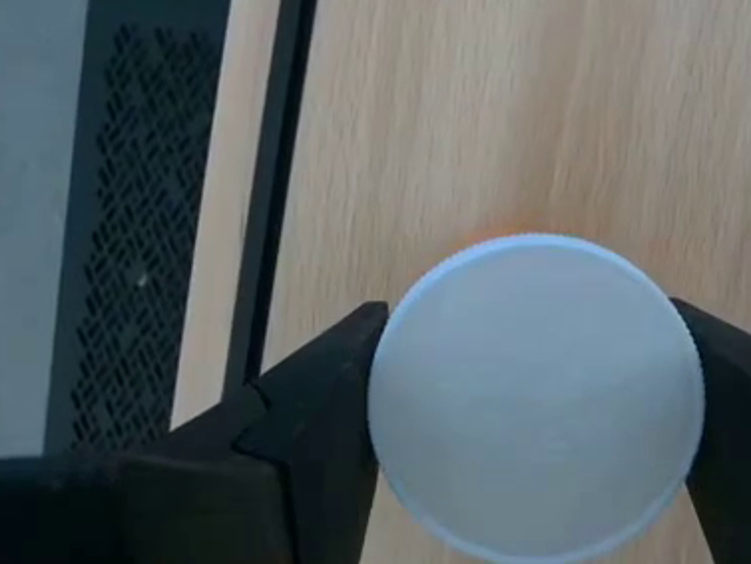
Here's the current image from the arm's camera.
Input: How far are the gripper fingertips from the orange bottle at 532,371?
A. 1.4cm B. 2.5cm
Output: B. 2.5cm
